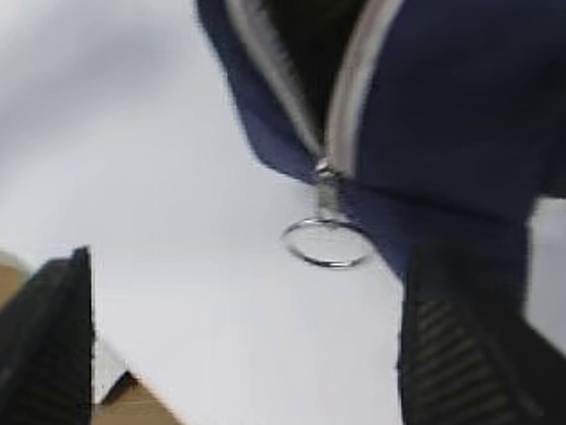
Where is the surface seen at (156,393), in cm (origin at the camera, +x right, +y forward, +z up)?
(-4.9, 34.7, -6.9)

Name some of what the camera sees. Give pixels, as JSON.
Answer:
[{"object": "bag", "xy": [479, 86]}]

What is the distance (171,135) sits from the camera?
0.41 meters

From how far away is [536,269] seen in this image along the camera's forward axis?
252mm

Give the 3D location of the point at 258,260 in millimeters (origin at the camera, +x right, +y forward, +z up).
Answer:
(-10, 366, -20)

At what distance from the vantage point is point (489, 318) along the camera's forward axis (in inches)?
3.92

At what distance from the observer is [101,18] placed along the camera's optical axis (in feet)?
1.50

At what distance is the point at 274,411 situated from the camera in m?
0.33

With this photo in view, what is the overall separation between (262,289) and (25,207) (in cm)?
12.1

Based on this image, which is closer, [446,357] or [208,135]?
[446,357]

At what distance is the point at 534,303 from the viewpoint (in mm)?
265

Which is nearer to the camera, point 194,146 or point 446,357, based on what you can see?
point 446,357

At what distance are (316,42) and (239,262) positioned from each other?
0.16 m

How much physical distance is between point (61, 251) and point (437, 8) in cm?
23.9

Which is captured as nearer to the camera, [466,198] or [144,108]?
[466,198]

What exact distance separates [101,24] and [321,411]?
0.24 m

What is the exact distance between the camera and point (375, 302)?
0.35 metres

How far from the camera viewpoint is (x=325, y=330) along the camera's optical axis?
0.35m
